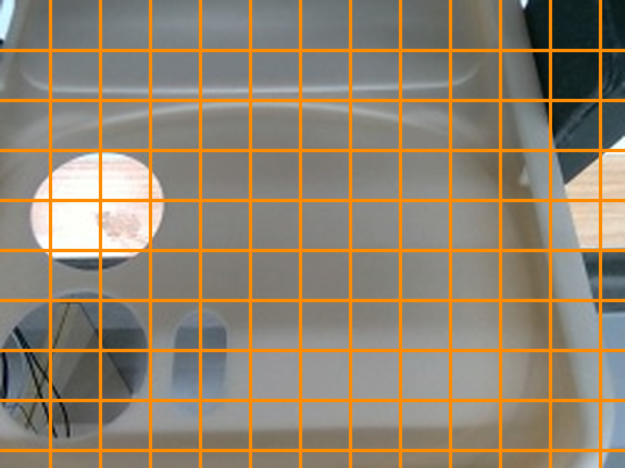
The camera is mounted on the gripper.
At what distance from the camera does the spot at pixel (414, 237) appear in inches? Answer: Roughly 2.8 in.
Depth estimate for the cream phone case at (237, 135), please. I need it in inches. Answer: Roughly 3.0 in.
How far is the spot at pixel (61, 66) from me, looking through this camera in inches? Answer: Roughly 3.1 in.
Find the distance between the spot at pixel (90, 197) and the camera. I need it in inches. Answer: Roughly 11.1 in.
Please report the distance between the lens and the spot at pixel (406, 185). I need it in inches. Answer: Roughly 2.9 in.
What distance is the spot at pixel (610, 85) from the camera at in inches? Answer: Roughly 2.3 in.
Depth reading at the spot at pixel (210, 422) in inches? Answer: Roughly 2.4 in.
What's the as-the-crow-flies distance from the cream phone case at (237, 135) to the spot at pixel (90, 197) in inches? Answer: Roughly 9.1 in.
